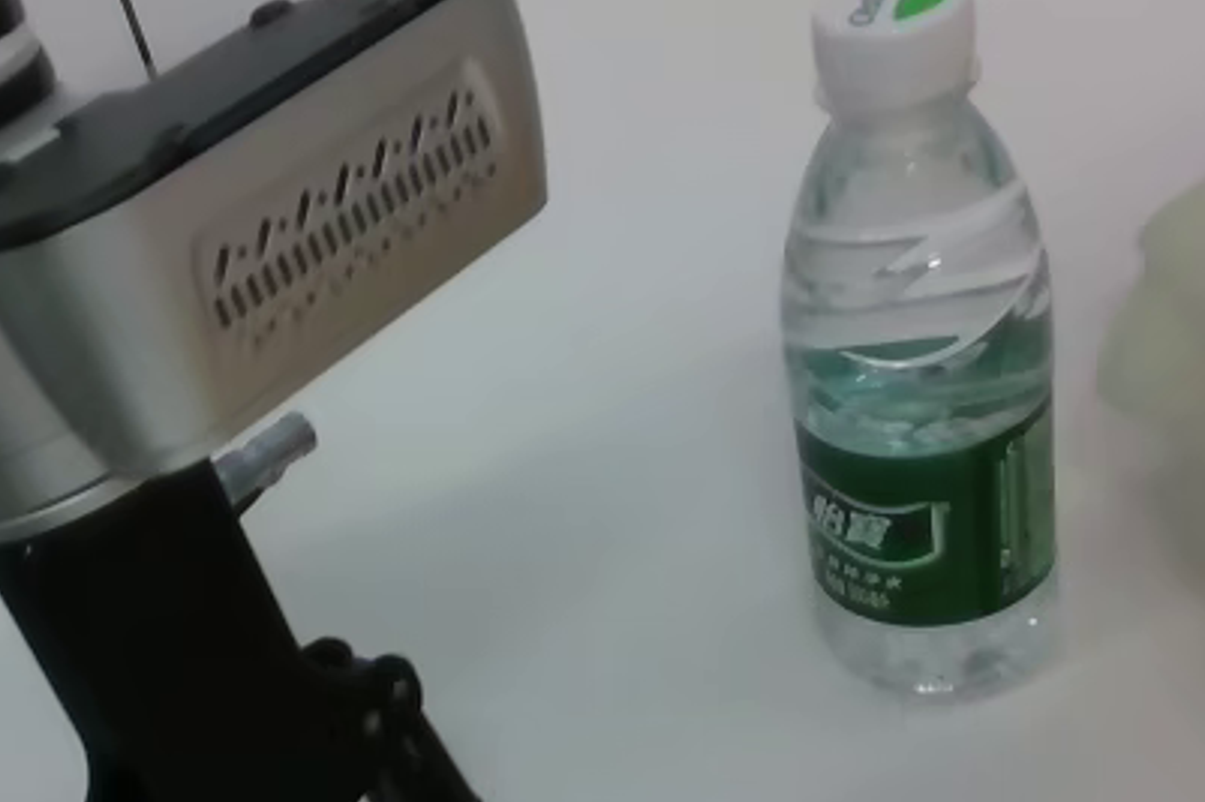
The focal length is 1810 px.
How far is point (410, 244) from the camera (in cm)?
30.6
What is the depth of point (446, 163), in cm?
30.7
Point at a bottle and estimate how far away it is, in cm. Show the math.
Pixel: (912, 262)
Endpoints: (785, 333), (1050, 330)
Apparent span = √((1050 − 785)² + (333 − 330)²) = 265 px
Real span ≈ 5.7 cm
Depth = focal length × real span / apparent span = 1810 × 5.7 / 265 = 38.9 cm
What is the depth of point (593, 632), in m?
0.52
